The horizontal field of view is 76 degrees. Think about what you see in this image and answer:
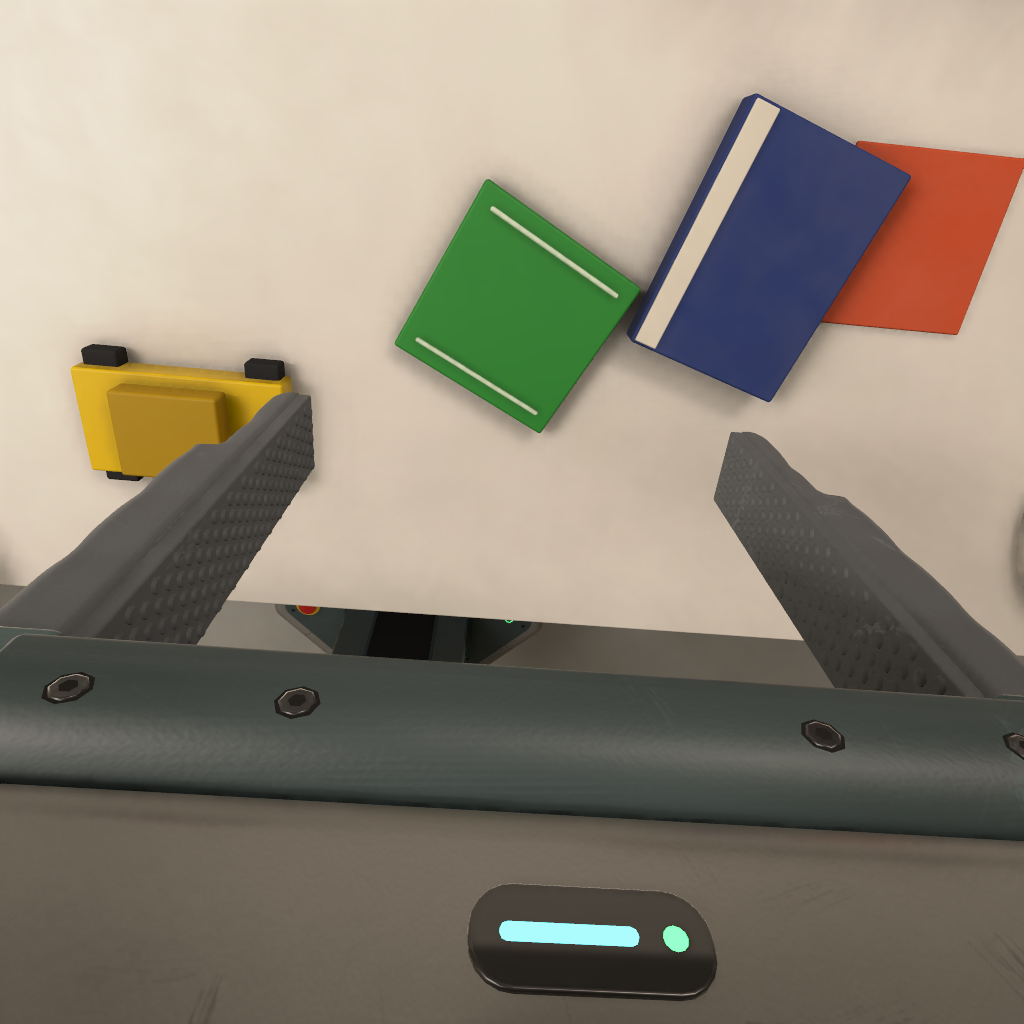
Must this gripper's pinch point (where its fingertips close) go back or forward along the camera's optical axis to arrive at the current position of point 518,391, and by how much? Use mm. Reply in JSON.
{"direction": "forward", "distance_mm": 214}

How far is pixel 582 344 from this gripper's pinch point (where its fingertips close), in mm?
222

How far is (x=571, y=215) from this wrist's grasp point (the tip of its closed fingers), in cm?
24.1

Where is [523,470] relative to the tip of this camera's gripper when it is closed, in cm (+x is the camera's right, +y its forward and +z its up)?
(0.5, 25.6, 0.9)

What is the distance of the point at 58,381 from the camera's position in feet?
1.42

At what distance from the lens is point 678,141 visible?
37.1 cm

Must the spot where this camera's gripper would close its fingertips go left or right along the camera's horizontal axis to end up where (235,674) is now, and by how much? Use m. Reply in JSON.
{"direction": "left", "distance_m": 0.034}

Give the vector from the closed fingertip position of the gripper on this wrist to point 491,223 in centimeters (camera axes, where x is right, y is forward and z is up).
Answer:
(-1.4, 16.9, 14.5)

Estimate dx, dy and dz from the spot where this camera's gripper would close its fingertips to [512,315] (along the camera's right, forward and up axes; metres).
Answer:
(-0.002, 0.192, 0.100)

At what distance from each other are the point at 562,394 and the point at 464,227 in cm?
11.5

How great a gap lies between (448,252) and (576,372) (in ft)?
0.35

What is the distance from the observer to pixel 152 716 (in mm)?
68

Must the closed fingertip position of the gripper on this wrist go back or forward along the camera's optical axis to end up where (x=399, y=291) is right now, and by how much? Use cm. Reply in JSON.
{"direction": "forward", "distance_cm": 20.0}

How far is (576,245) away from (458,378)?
4.18 inches

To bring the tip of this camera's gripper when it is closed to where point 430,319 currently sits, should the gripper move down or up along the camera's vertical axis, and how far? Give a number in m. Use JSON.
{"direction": "up", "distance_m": 0.097}

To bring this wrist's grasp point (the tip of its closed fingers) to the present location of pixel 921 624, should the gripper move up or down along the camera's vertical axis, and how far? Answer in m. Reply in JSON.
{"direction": "down", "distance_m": 0.040}

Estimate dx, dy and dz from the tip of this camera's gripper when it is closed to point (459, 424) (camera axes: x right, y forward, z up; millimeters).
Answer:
(-38, 240, 40)

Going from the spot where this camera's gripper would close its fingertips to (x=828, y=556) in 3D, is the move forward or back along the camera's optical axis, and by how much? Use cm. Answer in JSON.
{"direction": "back", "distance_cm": 6.5}

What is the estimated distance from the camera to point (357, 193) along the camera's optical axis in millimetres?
382

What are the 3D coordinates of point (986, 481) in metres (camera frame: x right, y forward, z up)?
(0.340, 0.470, 0.022)
